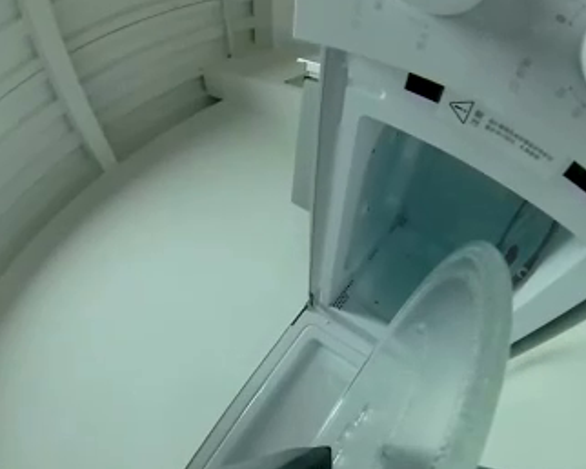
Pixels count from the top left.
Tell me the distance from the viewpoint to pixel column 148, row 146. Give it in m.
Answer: roughly 2.08 m
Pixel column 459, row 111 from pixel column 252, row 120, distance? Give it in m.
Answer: roughly 2.15 m
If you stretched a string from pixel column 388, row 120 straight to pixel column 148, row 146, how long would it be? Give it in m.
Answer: roughly 2.29 m
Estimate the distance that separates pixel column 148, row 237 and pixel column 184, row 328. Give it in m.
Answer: roughly 0.59 m
